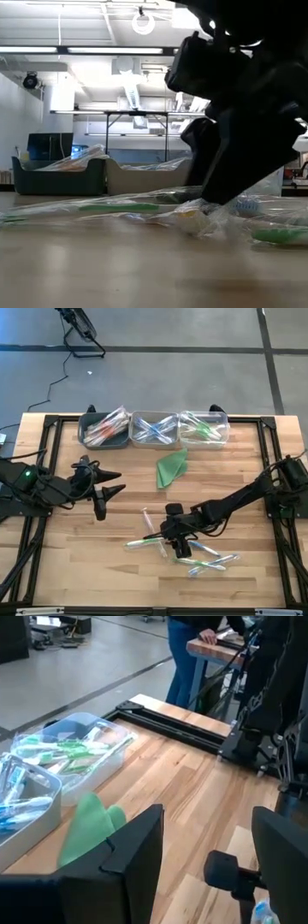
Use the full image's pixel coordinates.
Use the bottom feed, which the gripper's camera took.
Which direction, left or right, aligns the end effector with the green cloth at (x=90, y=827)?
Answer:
The green cloth at (x=90, y=827) lies to the gripper's left.
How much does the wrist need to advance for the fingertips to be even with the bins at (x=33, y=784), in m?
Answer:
Projected onto the approach axis, the distance from the fingertips to the bins at (x=33, y=784) comes to 0.330 metres.
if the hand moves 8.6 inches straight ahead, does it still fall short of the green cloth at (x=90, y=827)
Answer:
yes
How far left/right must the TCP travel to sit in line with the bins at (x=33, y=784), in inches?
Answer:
To line the gripper up with the bins at (x=33, y=784), it needs to move 10.1 inches to the left.
